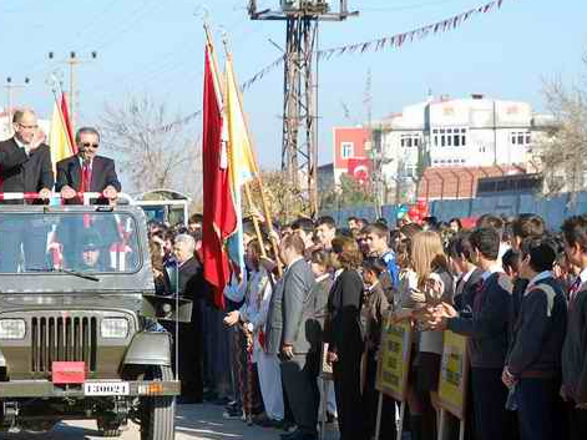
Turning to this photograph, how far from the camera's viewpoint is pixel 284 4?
40.2 metres

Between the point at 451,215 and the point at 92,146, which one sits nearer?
the point at 92,146

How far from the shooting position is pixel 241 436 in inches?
598

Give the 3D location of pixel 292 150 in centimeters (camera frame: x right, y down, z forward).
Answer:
(-4, -206, 4305)

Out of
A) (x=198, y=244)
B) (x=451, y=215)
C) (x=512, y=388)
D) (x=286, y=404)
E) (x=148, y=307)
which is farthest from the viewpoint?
(x=451, y=215)

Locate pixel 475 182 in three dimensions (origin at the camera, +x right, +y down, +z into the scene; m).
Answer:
(9.88, -2.03, 79.16)

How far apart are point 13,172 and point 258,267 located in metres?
3.08

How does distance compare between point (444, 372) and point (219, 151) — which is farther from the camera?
point (219, 151)

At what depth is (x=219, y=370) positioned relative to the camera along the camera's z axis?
725 inches

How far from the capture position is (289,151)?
43.0 meters

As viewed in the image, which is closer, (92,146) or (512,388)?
(512,388)

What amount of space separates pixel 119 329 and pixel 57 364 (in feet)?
2.16

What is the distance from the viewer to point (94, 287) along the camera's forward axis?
13328 mm

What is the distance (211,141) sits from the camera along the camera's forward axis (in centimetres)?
1621

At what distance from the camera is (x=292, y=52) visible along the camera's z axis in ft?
135

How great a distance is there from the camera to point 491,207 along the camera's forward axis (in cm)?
4496

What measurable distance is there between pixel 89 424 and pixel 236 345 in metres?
1.97

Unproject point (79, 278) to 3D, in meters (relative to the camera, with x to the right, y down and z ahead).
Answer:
(-1.96, 0.54, 13.35)

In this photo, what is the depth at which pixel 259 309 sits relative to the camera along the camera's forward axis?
16.2m

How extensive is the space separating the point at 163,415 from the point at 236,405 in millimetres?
4565

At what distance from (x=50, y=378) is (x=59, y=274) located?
4.19 ft

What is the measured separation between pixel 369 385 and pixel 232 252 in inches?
95.1

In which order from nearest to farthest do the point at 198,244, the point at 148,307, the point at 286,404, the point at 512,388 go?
the point at 512,388
the point at 148,307
the point at 286,404
the point at 198,244
